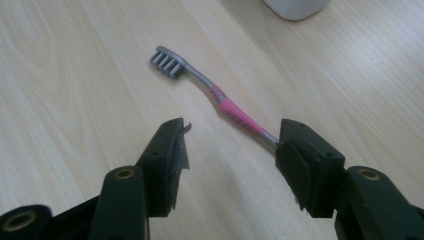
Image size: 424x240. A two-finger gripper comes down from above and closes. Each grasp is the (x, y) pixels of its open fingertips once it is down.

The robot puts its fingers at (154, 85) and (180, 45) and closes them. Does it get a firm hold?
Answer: Yes

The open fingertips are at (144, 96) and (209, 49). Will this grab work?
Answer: Yes

